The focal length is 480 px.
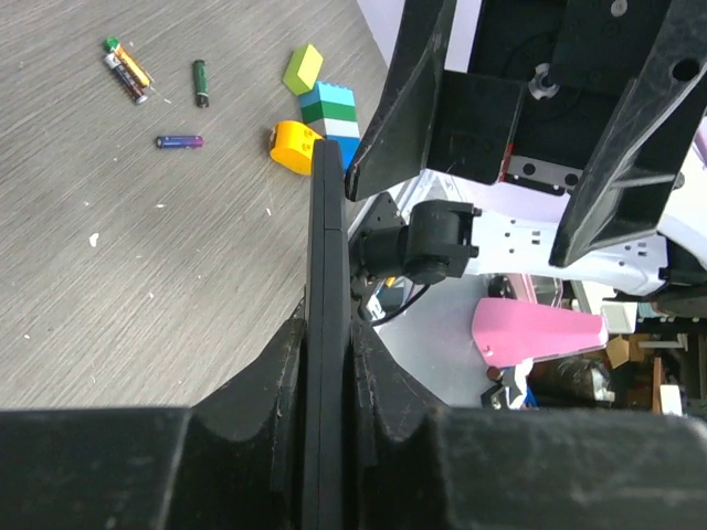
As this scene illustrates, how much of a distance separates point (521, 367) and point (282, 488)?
0.989 m

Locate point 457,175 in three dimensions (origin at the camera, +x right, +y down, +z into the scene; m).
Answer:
(0.053, -0.046, 0.246)

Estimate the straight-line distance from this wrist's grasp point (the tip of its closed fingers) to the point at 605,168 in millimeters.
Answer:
105

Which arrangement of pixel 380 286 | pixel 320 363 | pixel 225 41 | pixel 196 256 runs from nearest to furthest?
pixel 320 363 → pixel 196 256 → pixel 225 41 → pixel 380 286

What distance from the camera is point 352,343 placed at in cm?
11.5

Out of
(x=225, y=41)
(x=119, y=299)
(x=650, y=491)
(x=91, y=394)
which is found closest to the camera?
(x=650, y=491)

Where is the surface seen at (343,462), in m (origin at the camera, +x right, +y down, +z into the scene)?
(-0.002, 0.038, 0.092)

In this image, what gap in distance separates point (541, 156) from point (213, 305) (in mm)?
310

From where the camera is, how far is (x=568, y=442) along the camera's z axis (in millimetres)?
33

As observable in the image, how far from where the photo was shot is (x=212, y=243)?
439 mm

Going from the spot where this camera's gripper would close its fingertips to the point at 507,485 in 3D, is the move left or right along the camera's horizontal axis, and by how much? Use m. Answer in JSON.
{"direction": "right", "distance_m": 0.019}

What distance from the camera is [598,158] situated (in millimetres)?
161

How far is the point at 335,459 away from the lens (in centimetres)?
9.1

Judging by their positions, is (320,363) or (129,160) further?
(129,160)

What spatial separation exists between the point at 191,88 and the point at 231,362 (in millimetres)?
258

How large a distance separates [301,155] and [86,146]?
0.207 m

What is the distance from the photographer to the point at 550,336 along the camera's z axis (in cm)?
78.0

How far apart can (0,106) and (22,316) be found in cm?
14.3

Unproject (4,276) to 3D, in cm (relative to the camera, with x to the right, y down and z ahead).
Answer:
(-23.2, 0.8, 30.5)

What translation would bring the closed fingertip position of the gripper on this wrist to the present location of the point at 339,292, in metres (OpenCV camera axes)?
(0.006, -0.012, -0.023)

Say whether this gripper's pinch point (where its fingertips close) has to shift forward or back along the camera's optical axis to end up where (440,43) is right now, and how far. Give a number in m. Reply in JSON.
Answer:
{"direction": "forward", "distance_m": 0.065}

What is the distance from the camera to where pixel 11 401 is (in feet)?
0.988

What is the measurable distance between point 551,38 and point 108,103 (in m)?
0.325

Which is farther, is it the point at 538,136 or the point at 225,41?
the point at 225,41

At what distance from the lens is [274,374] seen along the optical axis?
0.093 metres

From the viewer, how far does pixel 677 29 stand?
0.166 m

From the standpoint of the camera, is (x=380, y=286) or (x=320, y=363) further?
(x=380, y=286)
